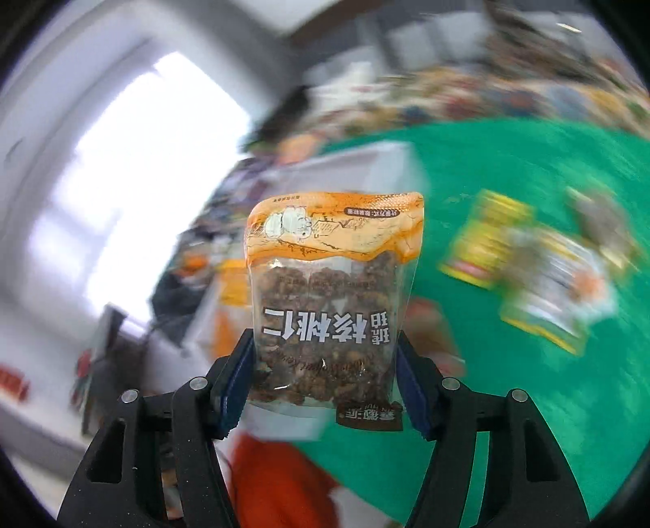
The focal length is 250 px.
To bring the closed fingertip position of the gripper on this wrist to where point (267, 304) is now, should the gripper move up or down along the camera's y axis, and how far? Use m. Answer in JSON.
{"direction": "up", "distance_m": 0.021}

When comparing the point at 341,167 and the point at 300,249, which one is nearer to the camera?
the point at 300,249

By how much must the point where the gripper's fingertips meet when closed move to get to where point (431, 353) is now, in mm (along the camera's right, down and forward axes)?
(136, 69, 153)

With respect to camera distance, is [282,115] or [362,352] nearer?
[362,352]

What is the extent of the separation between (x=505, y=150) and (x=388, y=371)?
0.486m

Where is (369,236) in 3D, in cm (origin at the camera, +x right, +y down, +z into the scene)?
(2.1, -1.5, 10.9)

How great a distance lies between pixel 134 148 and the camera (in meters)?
1.351

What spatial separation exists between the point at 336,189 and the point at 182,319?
0.623 meters

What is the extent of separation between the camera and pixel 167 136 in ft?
4.739

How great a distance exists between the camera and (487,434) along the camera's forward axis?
18.4 cm

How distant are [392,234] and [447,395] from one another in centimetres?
7.1

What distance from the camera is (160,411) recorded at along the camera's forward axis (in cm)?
6.4

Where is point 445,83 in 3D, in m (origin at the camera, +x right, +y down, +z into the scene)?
(0.502, -0.750, 0.716)

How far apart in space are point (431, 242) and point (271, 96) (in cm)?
166.3

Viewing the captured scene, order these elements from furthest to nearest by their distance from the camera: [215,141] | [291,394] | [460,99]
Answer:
1. [215,141]
2. [460,99]
3. [291,394]

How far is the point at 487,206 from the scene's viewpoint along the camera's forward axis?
1.070ft

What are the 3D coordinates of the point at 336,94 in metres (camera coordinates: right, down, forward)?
(0.086, -0.980, 1.164)

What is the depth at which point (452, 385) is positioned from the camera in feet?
0.245

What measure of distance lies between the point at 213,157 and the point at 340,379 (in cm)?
200.6

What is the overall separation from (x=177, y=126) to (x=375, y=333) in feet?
6.805

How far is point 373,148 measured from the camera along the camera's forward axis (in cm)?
41.6

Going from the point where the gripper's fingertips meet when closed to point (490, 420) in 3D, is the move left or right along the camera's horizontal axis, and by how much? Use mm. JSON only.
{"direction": "right", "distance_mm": 58}

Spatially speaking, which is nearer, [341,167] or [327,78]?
[341,167]

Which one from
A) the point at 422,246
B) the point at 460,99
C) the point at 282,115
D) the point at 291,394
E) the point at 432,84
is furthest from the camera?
the point at 282,115

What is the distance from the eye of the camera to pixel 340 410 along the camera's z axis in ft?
0.331

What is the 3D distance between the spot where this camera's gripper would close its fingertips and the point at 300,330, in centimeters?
2.7

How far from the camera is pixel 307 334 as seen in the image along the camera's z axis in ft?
0.347
